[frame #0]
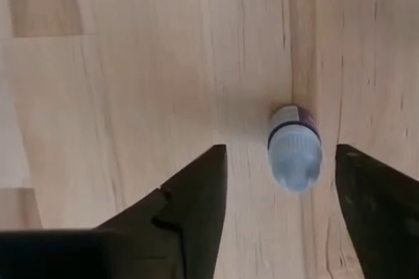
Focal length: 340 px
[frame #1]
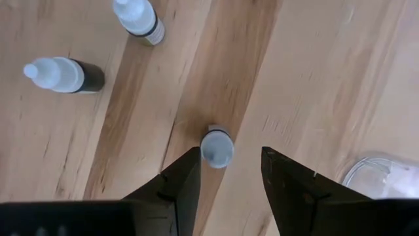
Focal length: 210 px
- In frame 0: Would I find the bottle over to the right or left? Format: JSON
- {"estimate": "right"}
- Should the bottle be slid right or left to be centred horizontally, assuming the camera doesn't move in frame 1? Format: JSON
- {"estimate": "right"}
